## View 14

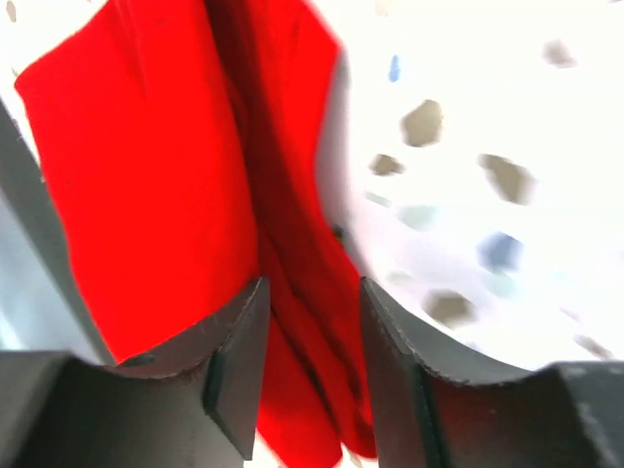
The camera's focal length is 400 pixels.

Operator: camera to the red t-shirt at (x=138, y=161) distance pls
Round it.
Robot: 0.20m
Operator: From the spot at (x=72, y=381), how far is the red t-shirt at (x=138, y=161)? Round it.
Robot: 0.18m
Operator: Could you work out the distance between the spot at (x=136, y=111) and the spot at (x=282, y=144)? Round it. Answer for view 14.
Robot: 0.08m
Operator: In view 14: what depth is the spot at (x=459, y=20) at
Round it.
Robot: 0.11m
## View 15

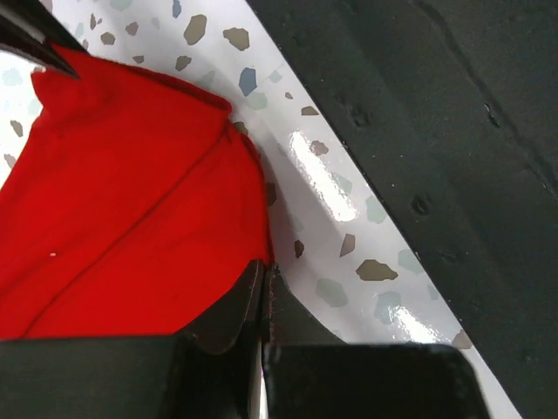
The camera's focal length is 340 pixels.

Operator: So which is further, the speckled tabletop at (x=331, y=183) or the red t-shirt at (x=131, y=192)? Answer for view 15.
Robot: the red t-shirt
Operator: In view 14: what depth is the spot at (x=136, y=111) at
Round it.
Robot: 0.18m
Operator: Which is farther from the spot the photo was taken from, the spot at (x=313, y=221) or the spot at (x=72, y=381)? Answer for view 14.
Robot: the spot at (x=313, y=221)
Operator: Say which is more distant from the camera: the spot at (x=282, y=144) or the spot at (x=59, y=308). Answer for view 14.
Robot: the spot at (x=59, y=308)
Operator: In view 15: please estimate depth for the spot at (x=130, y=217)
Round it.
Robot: 0.23m
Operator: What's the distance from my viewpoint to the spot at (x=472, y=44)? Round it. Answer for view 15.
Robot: 0.15m
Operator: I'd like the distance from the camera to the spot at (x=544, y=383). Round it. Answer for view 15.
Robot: 0.15m
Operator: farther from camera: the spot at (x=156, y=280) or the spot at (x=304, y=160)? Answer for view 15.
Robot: the spot at (x=156, y=280)
